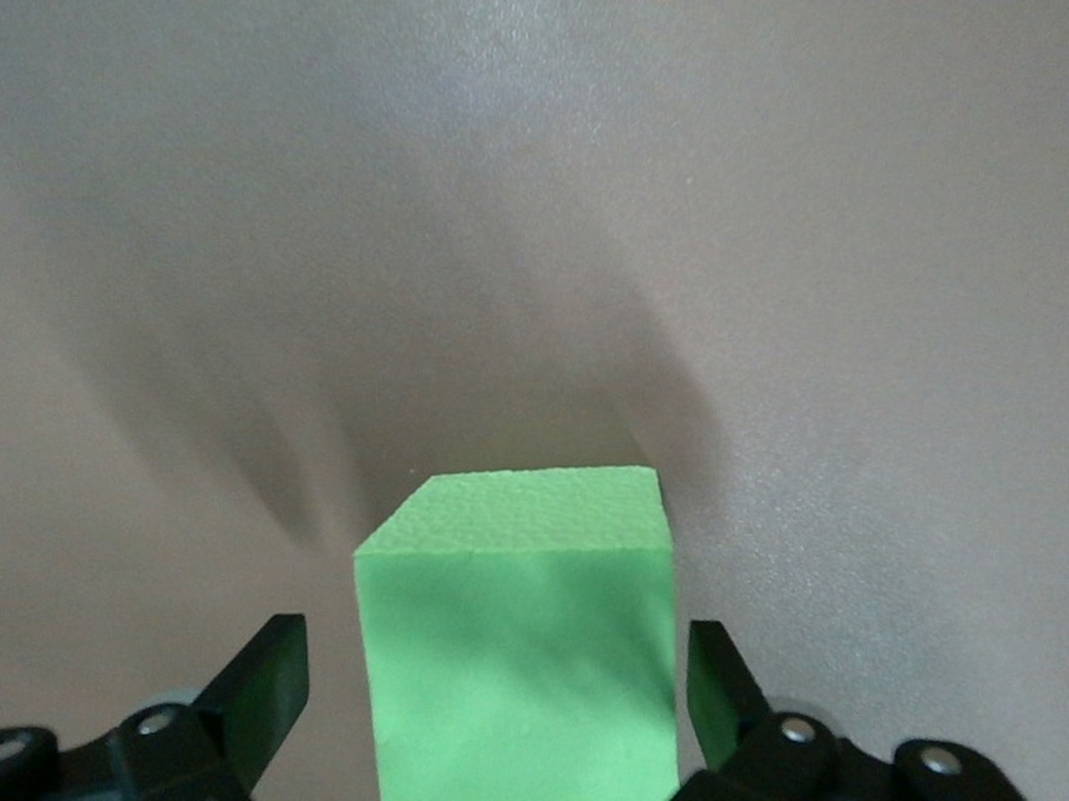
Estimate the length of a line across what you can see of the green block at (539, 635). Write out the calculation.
Real size ≈ 5.8 cm
Edge pixels: (364, 638), (673, 633)
Size in the image = √((673 - 364)² + (638 - 633)²) = 309 px
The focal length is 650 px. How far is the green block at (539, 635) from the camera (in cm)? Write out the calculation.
Distance = focal length · real size / size in the image = 650 · 5.8 / 309 = 12.2 cm
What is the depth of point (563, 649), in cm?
12.0
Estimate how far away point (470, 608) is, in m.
0.12
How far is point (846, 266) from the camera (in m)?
0.16
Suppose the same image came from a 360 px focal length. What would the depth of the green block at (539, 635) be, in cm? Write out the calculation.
Distance = focal length · real size / size in the image = 360 · 5.8 / 309 = 6.8 cm
